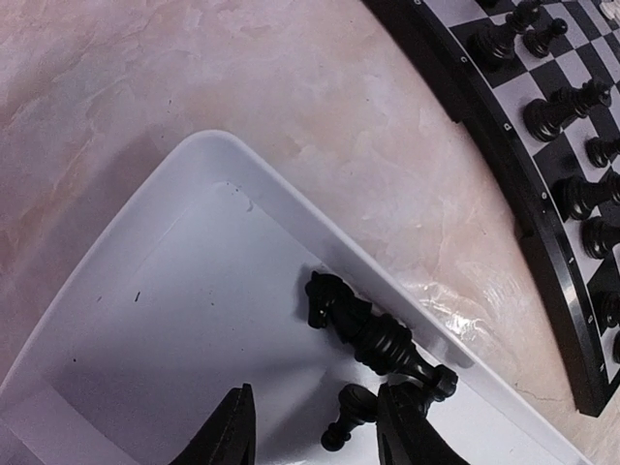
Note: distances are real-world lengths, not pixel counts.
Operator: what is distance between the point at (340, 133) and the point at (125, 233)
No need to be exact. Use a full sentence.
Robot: A string stretched from the point at (340, 133) to the point at (125, 233) would measure 8 centimeters.
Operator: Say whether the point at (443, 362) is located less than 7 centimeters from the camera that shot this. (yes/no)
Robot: no
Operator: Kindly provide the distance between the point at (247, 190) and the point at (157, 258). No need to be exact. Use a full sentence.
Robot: The actual distance between the point at (247, 190) and the point at (157, 258) is close to 4 centimeters.
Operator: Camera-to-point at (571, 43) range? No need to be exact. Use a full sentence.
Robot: Relative to the camera, the point at (571, 43) sits at a depth of 14 centimeters.
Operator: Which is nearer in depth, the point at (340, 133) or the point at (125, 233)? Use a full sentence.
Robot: When the point at (340, 133) and the point at (125, 233) are compared by distance to the camera, the closer is the point at (125, 233).
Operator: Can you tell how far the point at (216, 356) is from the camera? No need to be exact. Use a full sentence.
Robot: The depth of the point at (216, 356) is 10 centimeters.
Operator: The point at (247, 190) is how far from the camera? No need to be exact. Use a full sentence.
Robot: The image puts the point at (247, 190) at a depth of 11 centimeters.
